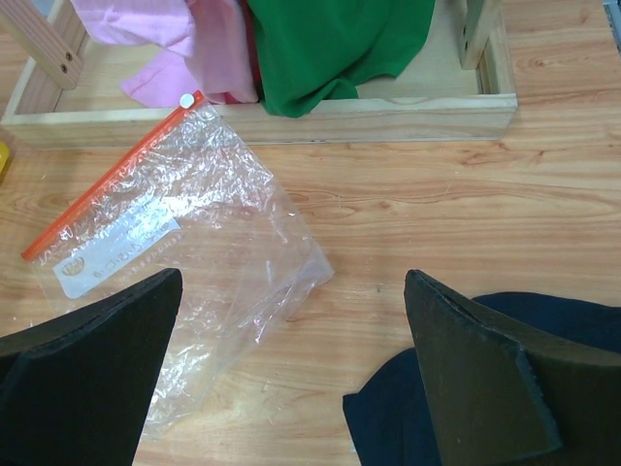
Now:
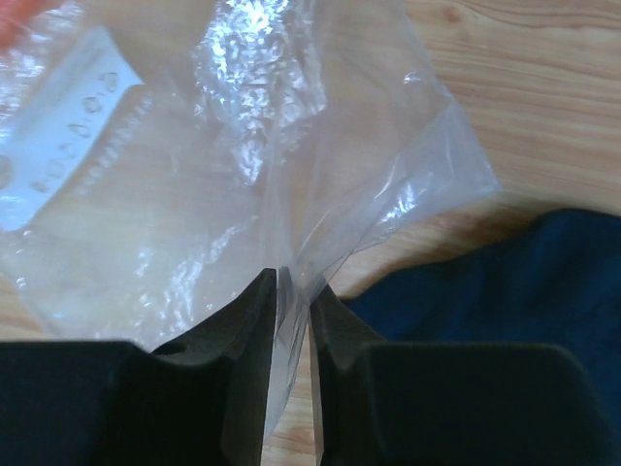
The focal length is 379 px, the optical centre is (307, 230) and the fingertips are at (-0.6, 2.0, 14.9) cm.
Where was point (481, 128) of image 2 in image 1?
[420, 257]
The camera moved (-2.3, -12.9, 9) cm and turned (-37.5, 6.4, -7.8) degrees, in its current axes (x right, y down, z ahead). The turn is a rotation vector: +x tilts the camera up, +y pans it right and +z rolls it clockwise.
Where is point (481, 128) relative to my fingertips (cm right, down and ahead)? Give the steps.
Match in image 1: (420, 257)
Lens distortion: small
Corrected for the turn = (420, 257) rotated by (37.5, -6.4, 7.8) degrees = (403, 0)
Parallax in y = 0 − 128 = -128 px
Pixels from centre = 0 − 230 = -230 px
Depth = (focal length × move down − pixels from centre × move ahead) / parallax = (379 × (-12.9) − (-230) × 9) / (-128) = (-4889.1 − (-2070)) / (-128) = -2819.1 / (-128) = 22.0 cm
Right of the camera = (x − centre x) × depth / focal length = (481 − 307) × 22.0 / 379 = 10.1 cm
Down from the camera = (y − centre y) × depth / focal length = (128 − 230) × 22.0 / 379 = -5.9 cm
Offset = (right, down, depth) − fingertips = (10.1, -5.9, 22.0) − (-0.6, 2.0, 14.9) = (10.7, -7.9, 7.1) cm
Would closing now pinch that exact spot? no
